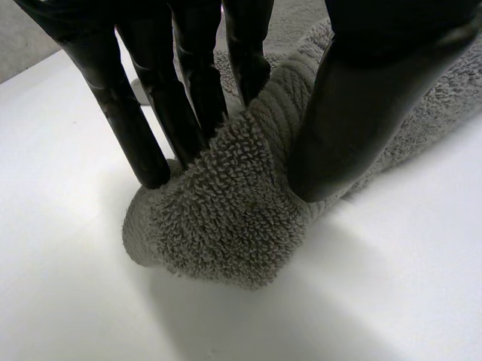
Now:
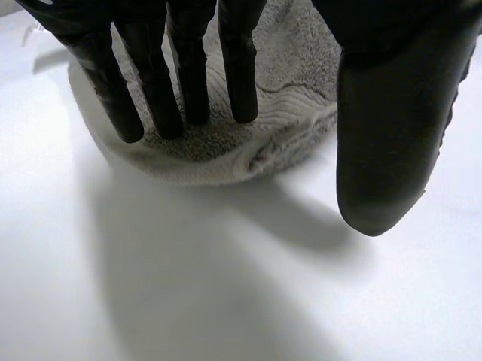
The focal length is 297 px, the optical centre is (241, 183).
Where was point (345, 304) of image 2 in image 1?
out of view
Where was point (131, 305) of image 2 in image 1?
out of view
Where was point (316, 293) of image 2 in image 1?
out of view
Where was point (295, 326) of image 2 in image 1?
out of view
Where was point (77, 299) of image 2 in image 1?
out of view
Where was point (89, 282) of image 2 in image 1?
out of view
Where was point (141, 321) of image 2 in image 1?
out of view
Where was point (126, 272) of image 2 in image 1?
out of view
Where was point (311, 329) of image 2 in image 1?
out of view
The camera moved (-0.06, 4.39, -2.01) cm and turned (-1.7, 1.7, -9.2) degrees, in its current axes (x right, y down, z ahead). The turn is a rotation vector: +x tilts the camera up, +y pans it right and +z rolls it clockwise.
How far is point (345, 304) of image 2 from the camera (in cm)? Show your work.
Match in image 1: out of view, so can't triangulate
Depth by eye ≈ 14.2 cm
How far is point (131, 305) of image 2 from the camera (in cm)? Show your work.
Match in image 1: out of view, so can't triangulate
Depth by eye ≈ 15.2 cm
